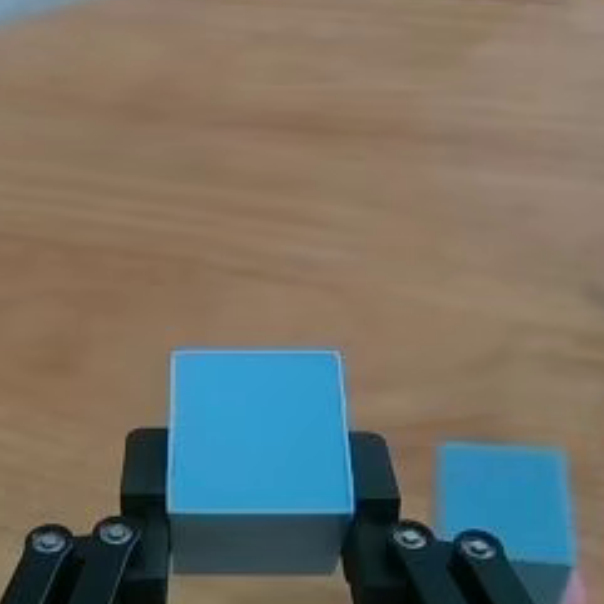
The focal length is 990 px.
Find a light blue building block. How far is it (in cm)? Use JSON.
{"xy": [259, 449], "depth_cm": 16.3}
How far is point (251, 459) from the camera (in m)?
0.162
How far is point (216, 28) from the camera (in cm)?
48.6
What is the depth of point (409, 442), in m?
0.311
